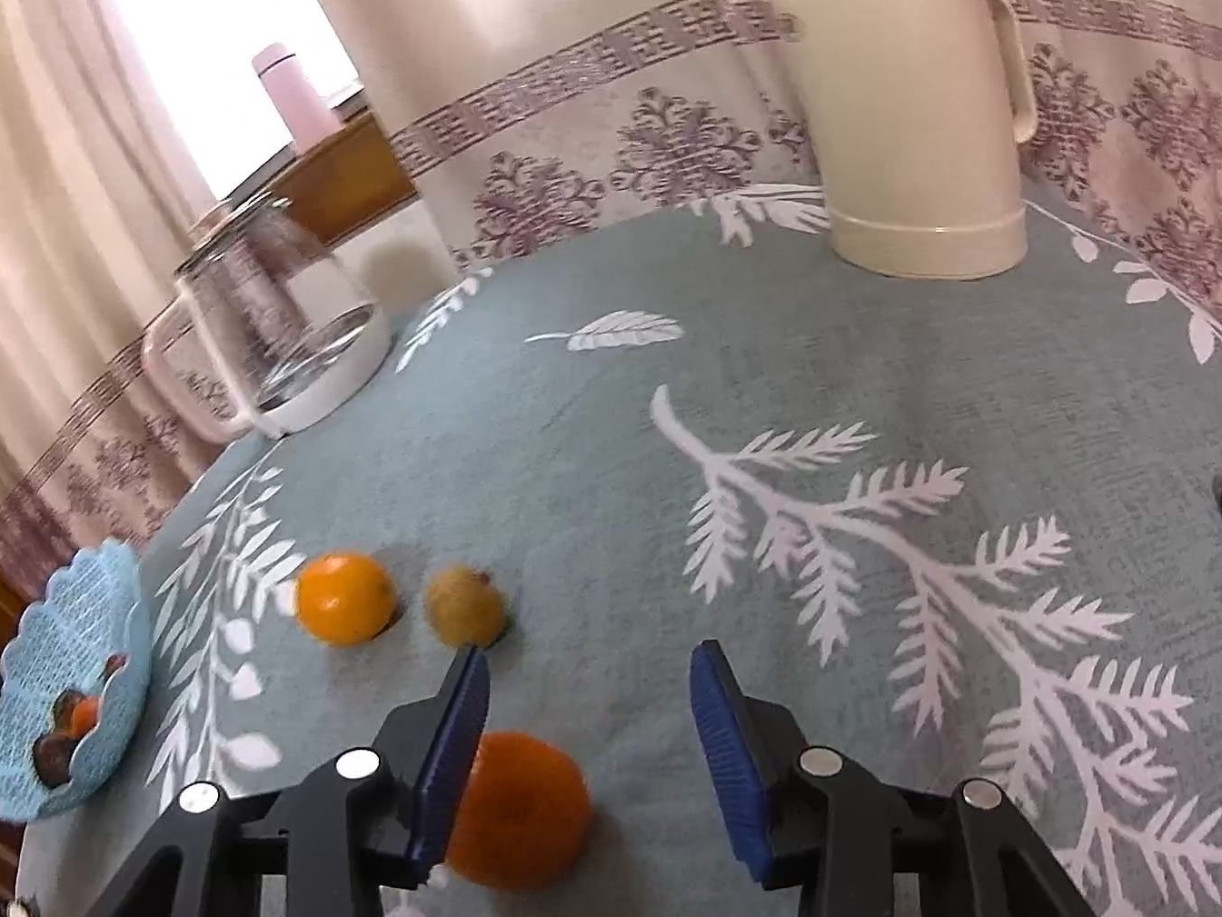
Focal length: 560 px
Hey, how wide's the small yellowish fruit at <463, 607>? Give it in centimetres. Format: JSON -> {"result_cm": 2.6}
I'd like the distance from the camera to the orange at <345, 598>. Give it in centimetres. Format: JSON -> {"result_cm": 19.4}
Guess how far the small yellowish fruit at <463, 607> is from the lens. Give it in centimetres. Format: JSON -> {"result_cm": 17.3}
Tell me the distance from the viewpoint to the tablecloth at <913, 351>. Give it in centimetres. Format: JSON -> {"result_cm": 19.3}
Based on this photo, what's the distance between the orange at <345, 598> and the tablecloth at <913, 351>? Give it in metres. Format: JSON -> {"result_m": 0.243}
